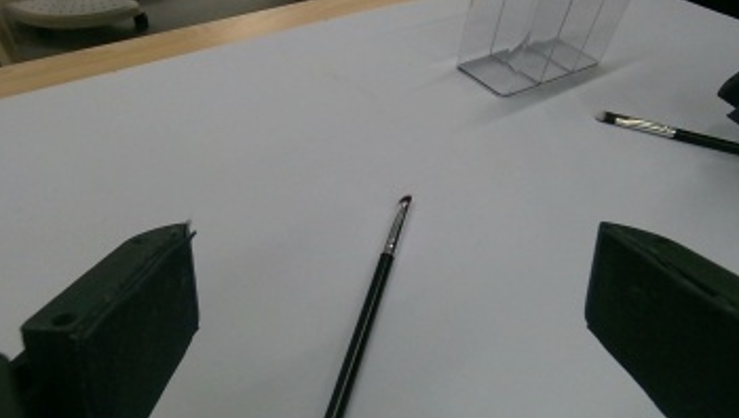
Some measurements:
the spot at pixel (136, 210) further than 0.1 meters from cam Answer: yes
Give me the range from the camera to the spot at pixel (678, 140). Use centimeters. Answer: Its depth is about 34.6 centimeters.
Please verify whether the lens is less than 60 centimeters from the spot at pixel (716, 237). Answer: yes
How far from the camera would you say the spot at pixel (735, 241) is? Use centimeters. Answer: I'd estimate 27.6 centimeters.
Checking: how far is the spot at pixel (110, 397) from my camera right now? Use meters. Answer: Estimated at 0.064 meters.
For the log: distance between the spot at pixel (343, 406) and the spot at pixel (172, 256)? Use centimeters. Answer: Close to 12.8 centimeters.
